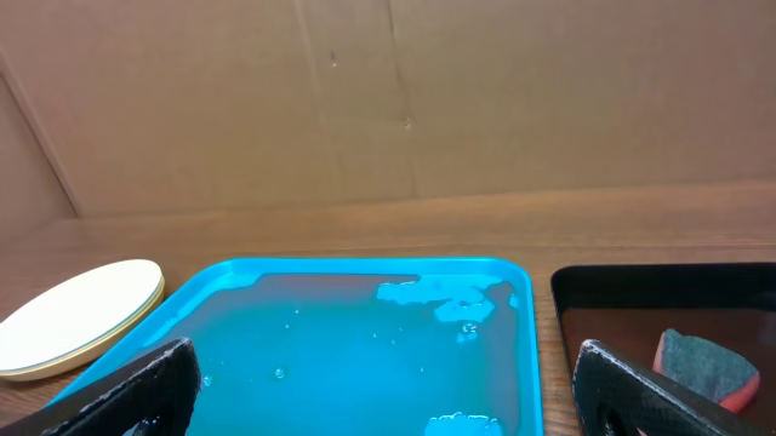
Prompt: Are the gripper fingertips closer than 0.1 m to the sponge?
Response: no

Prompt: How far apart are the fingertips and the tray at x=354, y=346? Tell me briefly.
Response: Measured from the fingertips, the tray at x=354, y=346 is 0.28 m away.

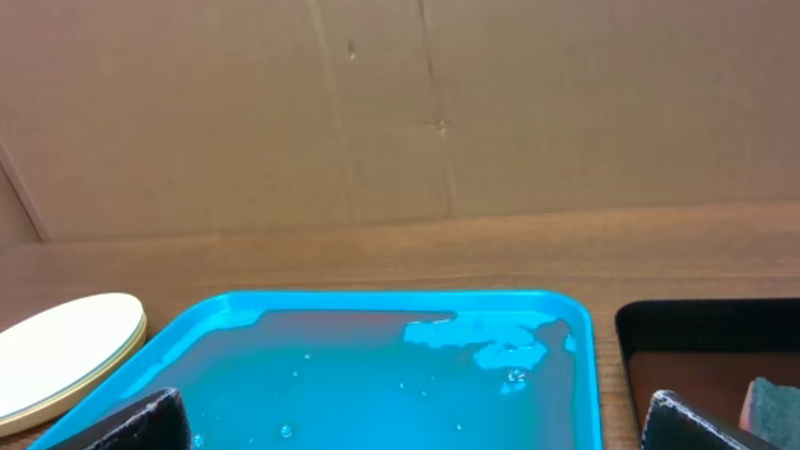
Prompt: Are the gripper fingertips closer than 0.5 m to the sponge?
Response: yes

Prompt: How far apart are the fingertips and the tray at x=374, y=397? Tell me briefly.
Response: Measured from the fingertips, the tray at x=374, y=397 is 0.28 m away.

